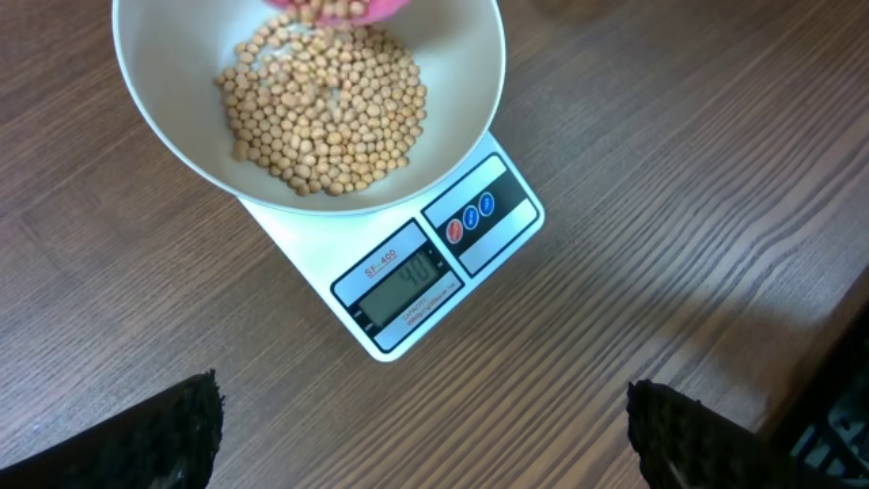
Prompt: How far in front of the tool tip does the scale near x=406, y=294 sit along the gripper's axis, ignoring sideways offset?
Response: 161 millimetres

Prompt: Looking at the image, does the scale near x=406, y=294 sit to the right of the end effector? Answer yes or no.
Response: No

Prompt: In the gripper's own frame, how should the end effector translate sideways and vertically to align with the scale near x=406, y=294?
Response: Left: 18 millimetres / down: 75 millimetres

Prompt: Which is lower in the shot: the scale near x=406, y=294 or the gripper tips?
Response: The gripper tips

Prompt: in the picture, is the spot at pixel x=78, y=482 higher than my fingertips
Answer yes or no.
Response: No

